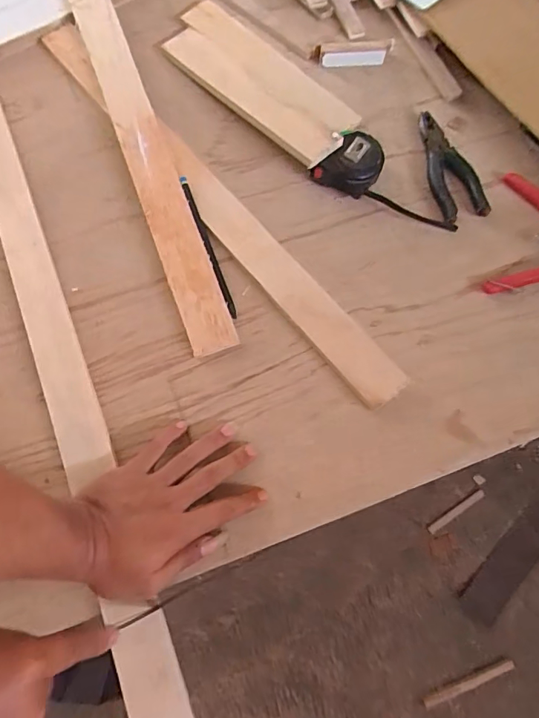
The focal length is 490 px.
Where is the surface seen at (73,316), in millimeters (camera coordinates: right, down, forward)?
(-204, -44, 514)

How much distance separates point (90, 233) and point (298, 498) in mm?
359

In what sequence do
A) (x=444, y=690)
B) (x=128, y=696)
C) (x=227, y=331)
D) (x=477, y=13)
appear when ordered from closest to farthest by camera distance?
(x=128, y=696)
(x=227, y=331)
(x=477, y=13)
(x=444, y=690)

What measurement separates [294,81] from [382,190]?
0.17 m

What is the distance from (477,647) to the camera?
43.75 inches

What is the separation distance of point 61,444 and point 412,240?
0.42 metres

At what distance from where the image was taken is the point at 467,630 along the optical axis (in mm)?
1128

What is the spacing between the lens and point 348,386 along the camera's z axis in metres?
0.50

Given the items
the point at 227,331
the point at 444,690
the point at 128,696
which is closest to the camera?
the point at 128,696

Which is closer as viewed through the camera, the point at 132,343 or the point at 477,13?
the point at 132,343

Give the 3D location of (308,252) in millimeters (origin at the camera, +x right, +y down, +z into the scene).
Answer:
(43, -117, 540)

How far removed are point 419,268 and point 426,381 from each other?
127 millimetres

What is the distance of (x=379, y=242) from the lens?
0.55 m

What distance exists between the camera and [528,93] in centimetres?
60.8

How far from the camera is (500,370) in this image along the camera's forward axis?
1.662ft

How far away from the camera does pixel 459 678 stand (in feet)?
3.56

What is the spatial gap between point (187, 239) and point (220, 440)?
8.45 inches

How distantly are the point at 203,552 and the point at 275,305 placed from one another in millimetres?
248

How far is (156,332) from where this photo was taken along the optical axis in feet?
1.67

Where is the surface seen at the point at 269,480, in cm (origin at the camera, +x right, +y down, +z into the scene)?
(0.0, 11.5, 46.7)

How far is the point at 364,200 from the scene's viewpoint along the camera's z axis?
0.55m

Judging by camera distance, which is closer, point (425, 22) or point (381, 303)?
point (381, 303)
